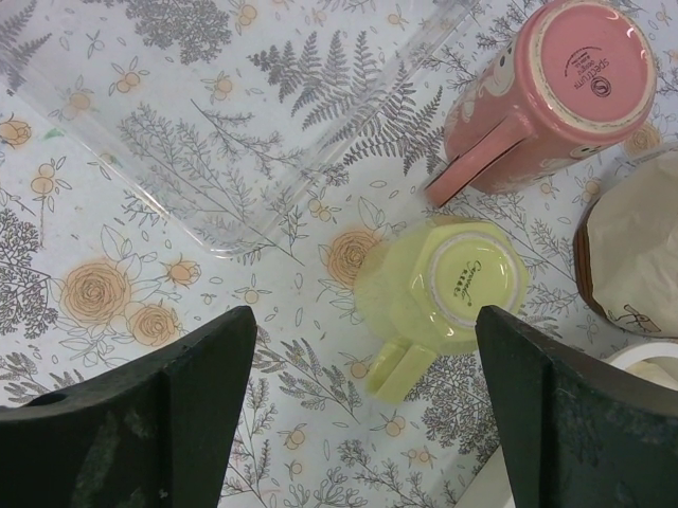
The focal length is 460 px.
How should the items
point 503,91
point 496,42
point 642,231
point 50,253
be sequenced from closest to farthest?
1. point 503,91
2. point 642,231
3. point 50,253
4. point 496,42

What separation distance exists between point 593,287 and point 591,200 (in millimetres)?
75

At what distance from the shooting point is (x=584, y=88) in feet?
0.783

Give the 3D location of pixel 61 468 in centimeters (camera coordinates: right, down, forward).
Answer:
(-3.5, 2.7, 5.9)

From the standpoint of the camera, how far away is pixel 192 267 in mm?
312

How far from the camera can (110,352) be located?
0.983 ft

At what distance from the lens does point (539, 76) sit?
232mm

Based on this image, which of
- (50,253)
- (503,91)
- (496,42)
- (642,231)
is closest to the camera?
(503,91)

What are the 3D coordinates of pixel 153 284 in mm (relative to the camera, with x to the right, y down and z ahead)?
(-122, 20, 308)

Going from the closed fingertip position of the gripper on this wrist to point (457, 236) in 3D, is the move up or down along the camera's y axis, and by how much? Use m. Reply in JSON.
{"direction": "up", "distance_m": 0.029}

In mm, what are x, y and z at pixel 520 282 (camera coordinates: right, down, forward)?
(91, 14, 223)

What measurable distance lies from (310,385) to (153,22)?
0.904 feet

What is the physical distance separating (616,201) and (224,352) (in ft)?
1.013

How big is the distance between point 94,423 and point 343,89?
31.3 cm

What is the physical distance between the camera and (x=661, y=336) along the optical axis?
0.307 metres

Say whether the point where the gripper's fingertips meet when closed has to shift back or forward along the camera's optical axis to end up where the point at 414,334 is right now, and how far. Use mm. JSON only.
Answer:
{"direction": "forward", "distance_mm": 86}

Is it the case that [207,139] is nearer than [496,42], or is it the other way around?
[207,139]

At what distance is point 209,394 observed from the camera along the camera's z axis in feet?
0.359

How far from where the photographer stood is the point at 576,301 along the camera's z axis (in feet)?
1.133

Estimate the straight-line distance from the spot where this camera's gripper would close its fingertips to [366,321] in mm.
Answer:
170

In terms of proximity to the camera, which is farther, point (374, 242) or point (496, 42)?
point (496, 42)

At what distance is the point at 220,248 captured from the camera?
0.316 metres

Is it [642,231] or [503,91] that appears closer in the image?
[503,91]

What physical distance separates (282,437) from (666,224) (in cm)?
27.3

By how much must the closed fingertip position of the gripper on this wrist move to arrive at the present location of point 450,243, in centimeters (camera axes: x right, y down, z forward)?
(4.6, -2.5, 7.2)

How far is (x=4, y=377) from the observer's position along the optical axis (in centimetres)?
29.1

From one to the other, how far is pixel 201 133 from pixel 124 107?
0.053 meters
